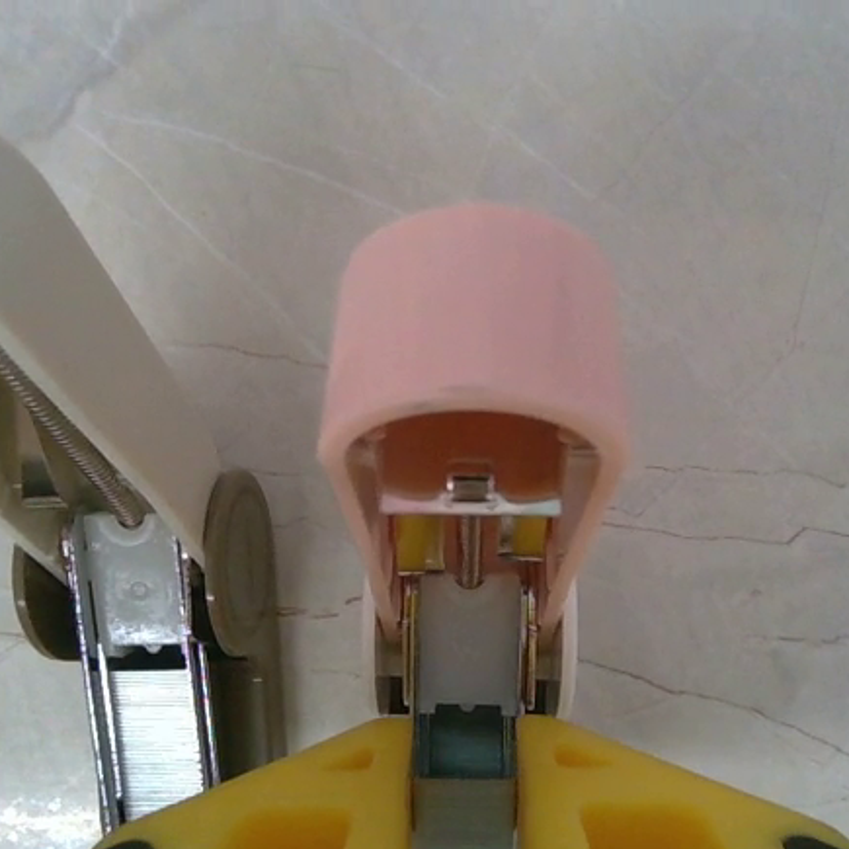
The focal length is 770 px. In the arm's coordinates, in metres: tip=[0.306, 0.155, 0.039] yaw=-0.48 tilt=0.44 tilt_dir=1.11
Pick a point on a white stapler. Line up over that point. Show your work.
White stapler: pixel (22, 264)
Going straight down, the gripper lands at: (461, 760)
Offset right in the picture ≈ -0.033 m
Offset up in the picture ≈ 0.051 m
Picture right, in the arm's axes = (cos(yaw), sin(yaw)) = (cos(-0.48), sin(-0.48)) = (0.887, -0.462)
Picture up, in the arm's axes = (-sin(yaw), cos(yaw)) = (0.462, 0.887)
Move = offset right · picture right + offset up · picture up = -0.033 · (0.887, -0.462) + 0.051 · (0.462, 0.887) = (-0.006, 0.060) m
Goal = tip + move = (0.306, 0.155) + (-0.006, 0.060) = (0.300, 0.215) m
Length of the move = √((-0.006)² + 0.060²) = 0.060 m
Lined up before the move (within 0.02 m)? 0.060 ≥ 0.02, so no
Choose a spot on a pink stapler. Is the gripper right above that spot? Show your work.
Pink stapler: pixel (473, 323)
Going straight down, the gripper lands at: (461, 760)
Offset right in the picture ≈ 0.002 m
Offset up in the picture ≈ 0.046 m
Picture right, in the arm's axes = (cos(yaw), sin(yaw)) = (cos(-0.48), sin(-0.48)) = (0.887, -0.462)
Picture up, in the arm's axes = (-sin(yaw), cos(yaw)) = (0.462, 0.887)
Move = offset right · picture right + offset up · picture up = 0.002 · (0.887, -0.462) + 0.046 · (0.462, 0.887) = (0.023, 0.040) m
Goal = tip + move = (0.306, 0.155) + (0.023, 0.040) = (0.329, 0.195) m
Length of the move = √(0.023² + 0.040²) = 0.046 m
Lined up (within 0.02 m)? 0.046 ≥ 0.02, so no
